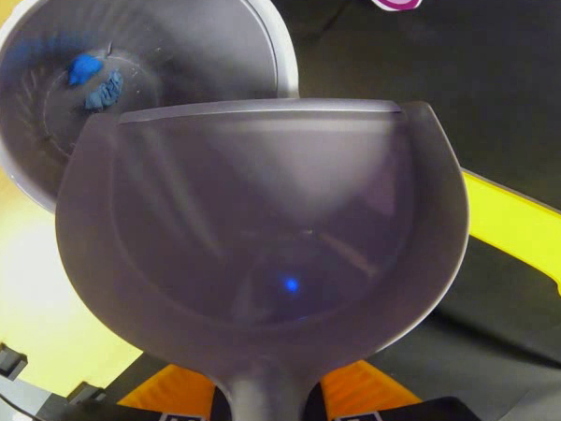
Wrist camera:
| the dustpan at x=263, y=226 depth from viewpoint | 16.5 centimeters |
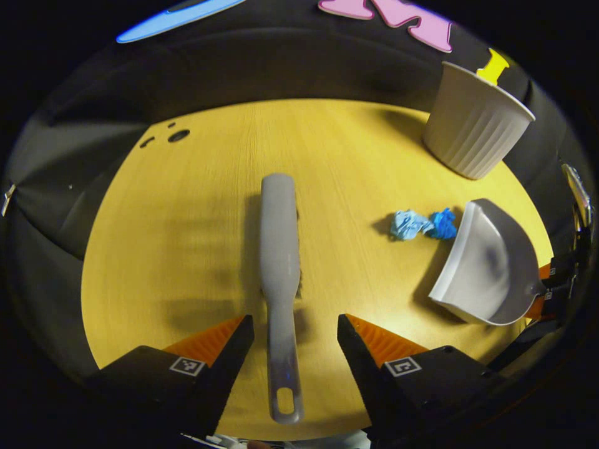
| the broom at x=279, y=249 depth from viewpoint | 15.4 centimeters |
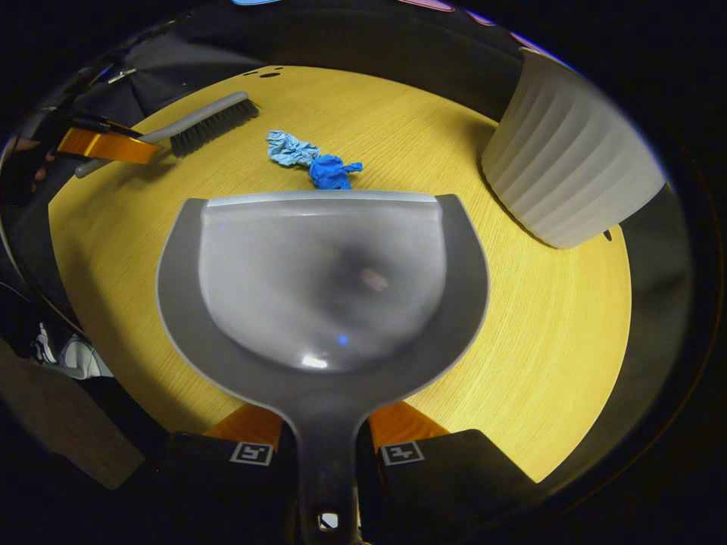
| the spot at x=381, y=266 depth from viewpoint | 16.8 centimeters |
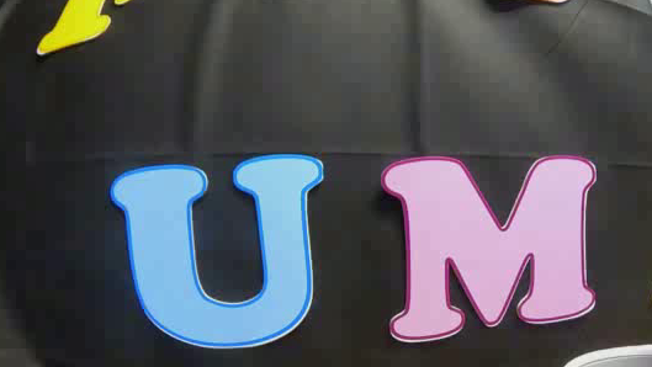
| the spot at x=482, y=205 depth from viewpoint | 57.2 centimeters |
